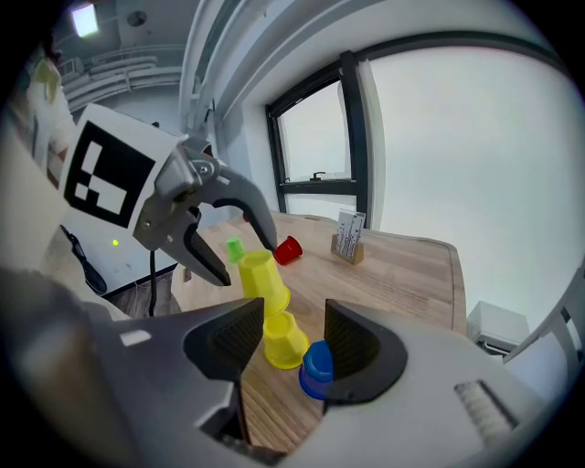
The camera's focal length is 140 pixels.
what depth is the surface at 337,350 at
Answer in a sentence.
In camera coordinates, the surface at 337,350 has a depth of 72 millimetres.
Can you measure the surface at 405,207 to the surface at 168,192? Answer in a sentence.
distance from the surface at 405,207 to the surface at 168,192 is roughly 969 millimetres
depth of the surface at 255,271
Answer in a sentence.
The camera is separated from the surface at 255,271 by 149 millimetres.
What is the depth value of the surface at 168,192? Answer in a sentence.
Along the camera's viewing axis, the surface at 168,192 is 64 millimetres out.
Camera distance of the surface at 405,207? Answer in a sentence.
The surface at 405,207 appears at a camera distance of 686 millimetres.
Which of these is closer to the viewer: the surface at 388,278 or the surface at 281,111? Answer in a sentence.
Out of the surface at 388,278 and the surface at 281,111, closest to the camera is the surface at 388,278.
